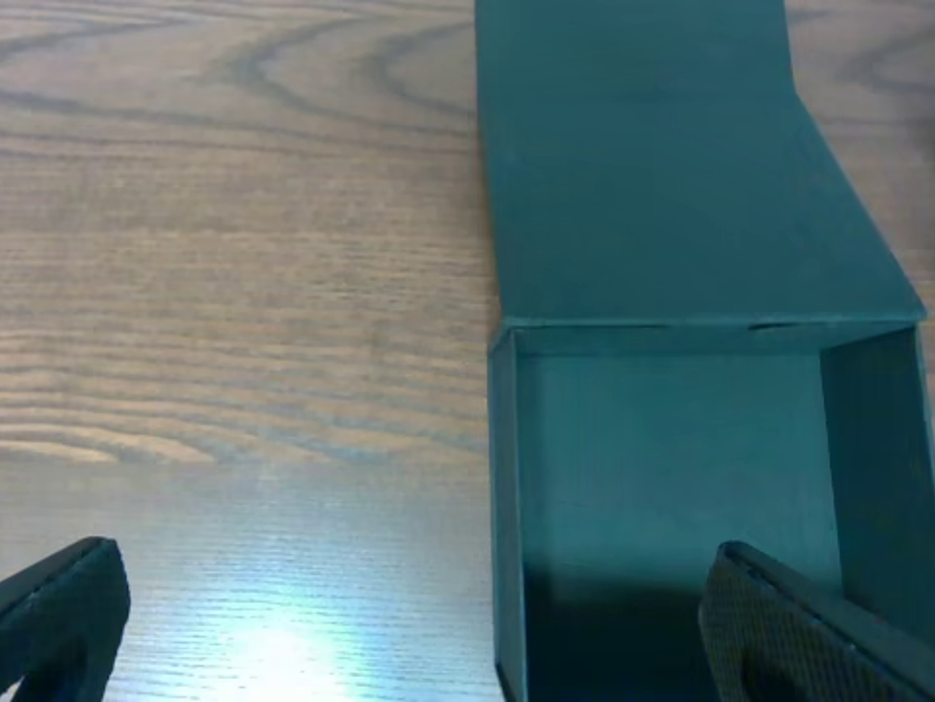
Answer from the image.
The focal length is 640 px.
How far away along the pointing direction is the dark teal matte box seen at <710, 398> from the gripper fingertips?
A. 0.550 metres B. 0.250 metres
B
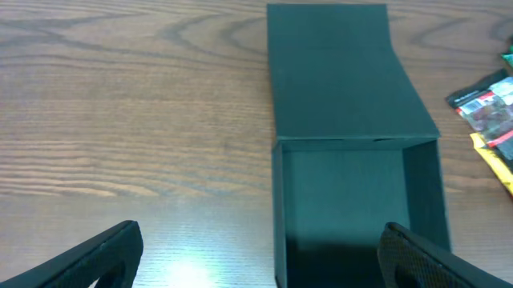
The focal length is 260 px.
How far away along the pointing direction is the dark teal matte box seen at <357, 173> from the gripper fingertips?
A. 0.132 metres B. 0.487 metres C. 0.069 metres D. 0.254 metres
D
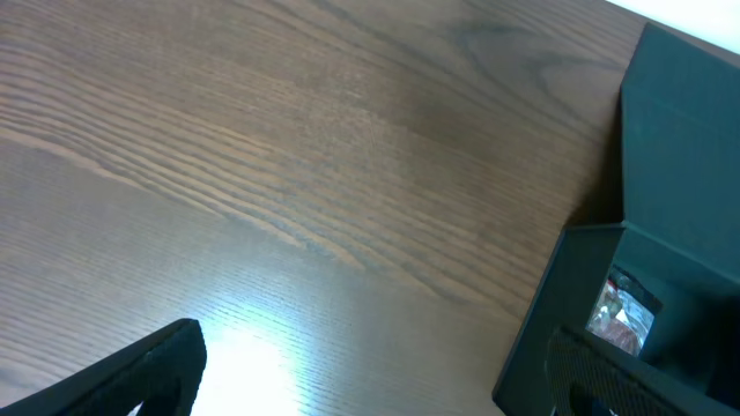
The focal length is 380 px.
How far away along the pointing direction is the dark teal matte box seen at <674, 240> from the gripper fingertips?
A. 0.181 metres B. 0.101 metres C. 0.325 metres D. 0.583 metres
A
